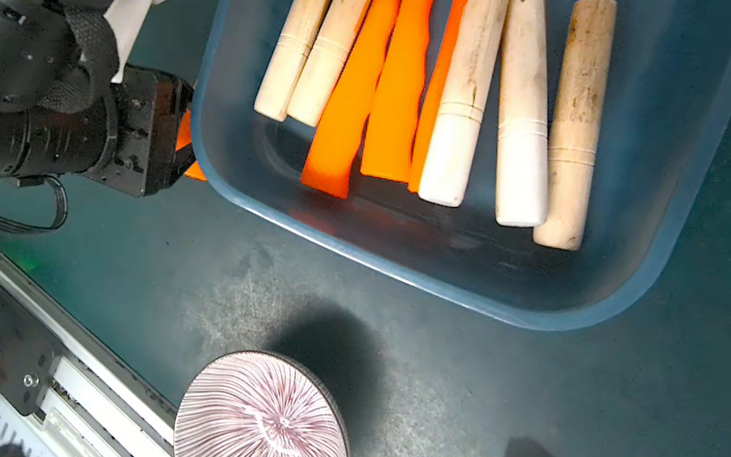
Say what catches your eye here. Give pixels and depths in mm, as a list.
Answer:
- blue tub (677,37): 300 mm

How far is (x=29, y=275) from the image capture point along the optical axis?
0.39 meters

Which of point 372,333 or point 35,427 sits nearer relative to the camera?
point 372,333

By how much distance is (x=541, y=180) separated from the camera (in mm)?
284

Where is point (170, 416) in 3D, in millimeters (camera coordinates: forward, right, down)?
(362, -151, 136)

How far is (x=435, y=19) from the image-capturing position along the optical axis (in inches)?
12.82

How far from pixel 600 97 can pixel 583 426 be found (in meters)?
0.17

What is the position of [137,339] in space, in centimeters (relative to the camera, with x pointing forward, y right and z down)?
(36.6, -18.2, 8.4)

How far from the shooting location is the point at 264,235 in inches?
13.71

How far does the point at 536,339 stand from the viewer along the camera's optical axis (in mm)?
320

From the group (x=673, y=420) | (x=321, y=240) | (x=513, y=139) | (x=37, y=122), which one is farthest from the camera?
(x=673, y=420)

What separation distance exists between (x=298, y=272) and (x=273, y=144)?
0.09 m

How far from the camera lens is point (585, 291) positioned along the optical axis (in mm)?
268

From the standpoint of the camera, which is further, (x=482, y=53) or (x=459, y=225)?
(x=459, y=225)

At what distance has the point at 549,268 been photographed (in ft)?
1.01

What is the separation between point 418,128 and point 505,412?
0.17 metres

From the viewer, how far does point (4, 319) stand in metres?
0.37

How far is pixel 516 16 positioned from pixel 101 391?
38.7cm
